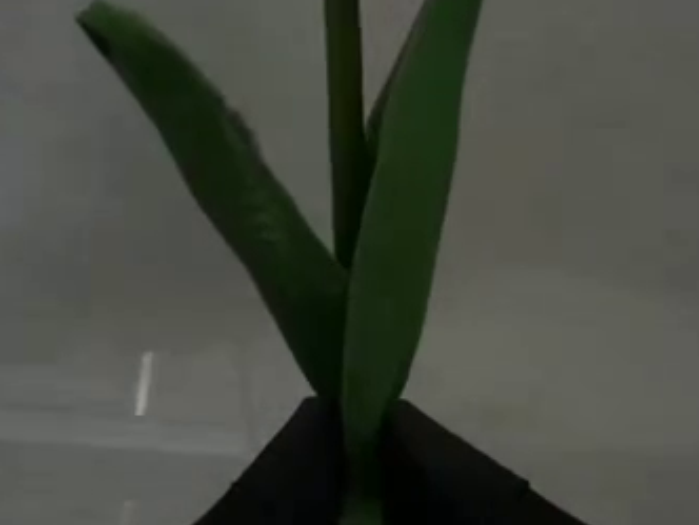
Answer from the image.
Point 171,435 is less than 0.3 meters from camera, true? Yes.
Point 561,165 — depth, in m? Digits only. 0.203
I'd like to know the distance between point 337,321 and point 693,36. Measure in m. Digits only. 0.167
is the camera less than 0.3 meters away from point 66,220 Yes.
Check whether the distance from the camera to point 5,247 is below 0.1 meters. No.
